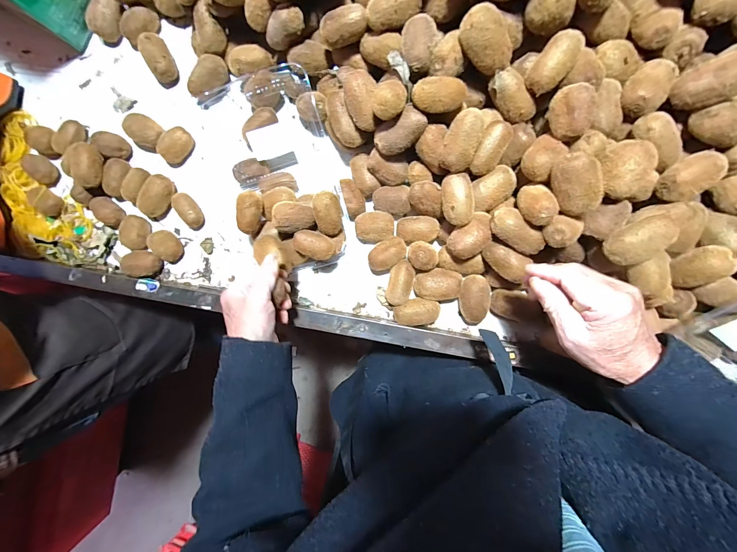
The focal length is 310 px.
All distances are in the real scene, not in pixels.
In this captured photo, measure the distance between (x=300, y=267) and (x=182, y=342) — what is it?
39.9cm

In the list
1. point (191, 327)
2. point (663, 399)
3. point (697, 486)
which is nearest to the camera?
point (697, 486)

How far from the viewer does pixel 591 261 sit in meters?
0.414

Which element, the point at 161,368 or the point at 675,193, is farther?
the point at 161,368

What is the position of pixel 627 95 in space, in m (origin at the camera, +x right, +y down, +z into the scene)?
(0.297, -0.207, 0.355)

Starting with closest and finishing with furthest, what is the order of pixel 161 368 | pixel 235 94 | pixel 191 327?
pixel 235 94, pixel 161 368, pixel 191 327

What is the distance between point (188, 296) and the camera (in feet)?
1.640

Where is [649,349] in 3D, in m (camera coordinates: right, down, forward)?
(0.249, 0.065, 0.274)

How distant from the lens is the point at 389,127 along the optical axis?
0.392 m

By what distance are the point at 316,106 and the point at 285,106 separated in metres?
0.105

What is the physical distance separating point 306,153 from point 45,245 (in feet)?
1.649

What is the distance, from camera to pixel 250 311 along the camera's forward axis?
346 mm

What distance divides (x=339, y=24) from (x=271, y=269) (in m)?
0.317

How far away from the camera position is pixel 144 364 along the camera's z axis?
612 millimetres

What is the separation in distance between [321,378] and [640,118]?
4.092 feet

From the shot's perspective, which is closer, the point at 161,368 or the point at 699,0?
the point at 699,0

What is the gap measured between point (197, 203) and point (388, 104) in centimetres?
36.3

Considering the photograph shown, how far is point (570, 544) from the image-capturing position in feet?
0.566

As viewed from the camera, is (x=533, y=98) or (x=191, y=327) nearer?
(x=533, y=98)

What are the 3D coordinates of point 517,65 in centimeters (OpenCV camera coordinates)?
(18.7, -26.5, 38.8)

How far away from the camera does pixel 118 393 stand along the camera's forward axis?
579 millimetres

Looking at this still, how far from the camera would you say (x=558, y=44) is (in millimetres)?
342

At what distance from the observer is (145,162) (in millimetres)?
542
